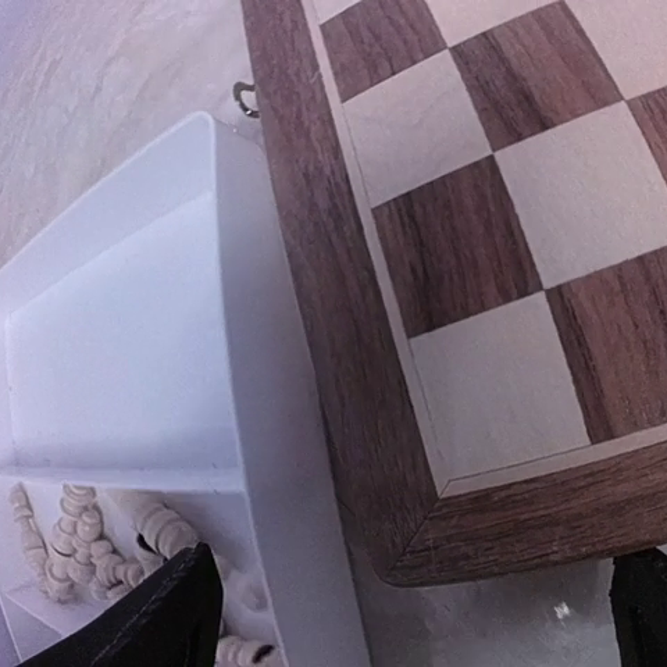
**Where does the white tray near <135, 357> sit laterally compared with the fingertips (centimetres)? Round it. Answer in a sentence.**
I need to move sideways to line up with the white tray near <135, 357>, and the move is 11 cm left.

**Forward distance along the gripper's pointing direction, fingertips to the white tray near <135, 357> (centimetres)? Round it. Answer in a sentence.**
Projected onto the approach axis, the distance from the fingertips to the white tray near <135, 357> comes to 10 cm.

